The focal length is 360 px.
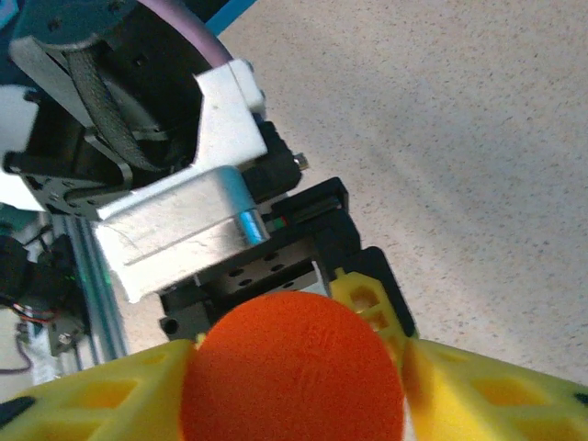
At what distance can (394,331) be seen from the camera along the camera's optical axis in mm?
143

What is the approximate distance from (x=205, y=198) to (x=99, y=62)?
8.1 cm

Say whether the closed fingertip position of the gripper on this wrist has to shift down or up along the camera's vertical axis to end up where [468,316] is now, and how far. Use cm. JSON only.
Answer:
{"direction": "down", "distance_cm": 5.0}

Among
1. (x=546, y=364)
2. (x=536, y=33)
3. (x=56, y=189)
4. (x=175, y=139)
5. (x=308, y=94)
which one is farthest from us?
(x=308, y=94)

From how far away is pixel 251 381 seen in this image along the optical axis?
0.255 ft

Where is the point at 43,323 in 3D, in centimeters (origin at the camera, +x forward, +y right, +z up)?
(53.6, -37.9, -15.0)

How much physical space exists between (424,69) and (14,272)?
592 millimetres

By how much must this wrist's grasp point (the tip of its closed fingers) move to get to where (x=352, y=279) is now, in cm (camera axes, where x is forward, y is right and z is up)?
(5.2, 2.2, 1.2)

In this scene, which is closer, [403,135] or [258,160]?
[258,160]

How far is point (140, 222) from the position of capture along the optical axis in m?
0.09

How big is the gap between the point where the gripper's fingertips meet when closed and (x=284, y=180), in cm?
4.8

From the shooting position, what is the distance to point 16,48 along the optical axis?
13.5cm

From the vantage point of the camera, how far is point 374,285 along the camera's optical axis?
145 mm

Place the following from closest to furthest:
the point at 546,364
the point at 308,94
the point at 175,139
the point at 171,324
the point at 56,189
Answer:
the point at 171,324, the point at 175,139, the point at 56,189, the point at 546,364, the point at 308,94

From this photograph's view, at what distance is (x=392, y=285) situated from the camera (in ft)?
0.48

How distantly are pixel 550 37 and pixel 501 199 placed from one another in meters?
0.20

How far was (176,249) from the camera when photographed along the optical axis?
0.297ft

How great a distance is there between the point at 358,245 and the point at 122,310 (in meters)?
0.46

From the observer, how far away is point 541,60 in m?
0.39

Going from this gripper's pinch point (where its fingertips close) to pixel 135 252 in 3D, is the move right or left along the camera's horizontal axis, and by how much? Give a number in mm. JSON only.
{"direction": "left", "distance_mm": 42}

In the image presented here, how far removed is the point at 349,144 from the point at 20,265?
1.538 ft

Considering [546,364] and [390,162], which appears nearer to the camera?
[546,364]

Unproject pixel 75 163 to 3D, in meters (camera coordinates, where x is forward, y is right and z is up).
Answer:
(0.205, -0.126, 0.035)

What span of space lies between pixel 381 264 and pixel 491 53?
392 millimetres

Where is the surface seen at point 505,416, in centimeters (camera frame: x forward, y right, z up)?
(5.7, 3.4, -3.1)

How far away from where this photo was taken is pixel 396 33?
481 mm
